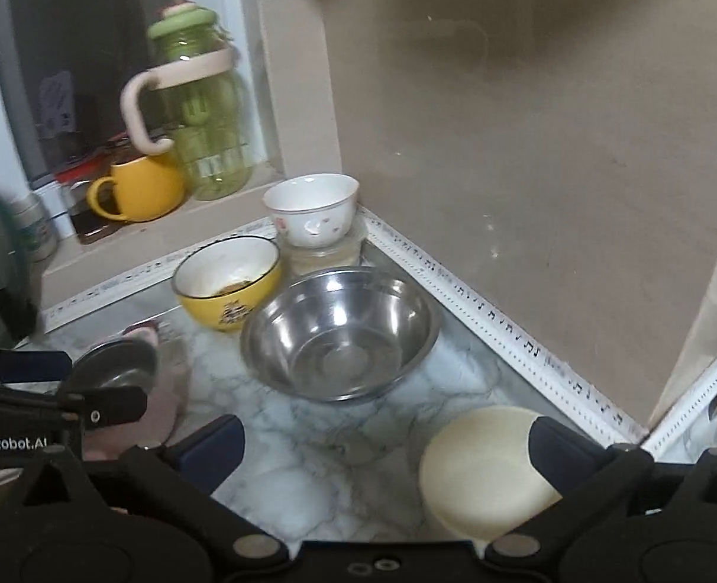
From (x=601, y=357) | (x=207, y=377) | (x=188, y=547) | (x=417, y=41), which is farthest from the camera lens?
(x=207, y=377)

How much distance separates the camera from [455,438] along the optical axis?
0.30 meters

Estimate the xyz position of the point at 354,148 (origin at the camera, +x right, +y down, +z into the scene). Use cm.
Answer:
(-0.6, -17.9, 53.2)

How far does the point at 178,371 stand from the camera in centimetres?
46.8

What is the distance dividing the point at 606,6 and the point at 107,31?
58.0cm

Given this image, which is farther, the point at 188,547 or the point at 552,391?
the point at 552,391

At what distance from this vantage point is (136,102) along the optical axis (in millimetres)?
412

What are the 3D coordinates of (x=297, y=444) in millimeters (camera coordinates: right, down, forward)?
(-55, 135, 373)

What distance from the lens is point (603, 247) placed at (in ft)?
0.79

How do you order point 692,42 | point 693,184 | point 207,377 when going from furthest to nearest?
1. point 207,377
2. point 693,184
3. point 692,42

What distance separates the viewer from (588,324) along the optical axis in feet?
0.90

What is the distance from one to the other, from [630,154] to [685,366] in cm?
14.0

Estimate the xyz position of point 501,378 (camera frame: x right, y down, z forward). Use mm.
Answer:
(128, 77, 374)

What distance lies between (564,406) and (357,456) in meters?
0.17

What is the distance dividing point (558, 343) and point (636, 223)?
0.13 meters

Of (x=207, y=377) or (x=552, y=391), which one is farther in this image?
(x=207, y=377)

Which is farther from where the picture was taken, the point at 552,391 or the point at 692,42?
the point at 552,391

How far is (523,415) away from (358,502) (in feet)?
0.48

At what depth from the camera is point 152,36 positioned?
1.369ft

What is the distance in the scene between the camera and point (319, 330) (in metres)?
0.48

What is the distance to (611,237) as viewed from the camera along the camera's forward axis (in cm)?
23.2

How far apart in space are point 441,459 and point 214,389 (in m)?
0.25

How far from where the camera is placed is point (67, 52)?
1.411 ft
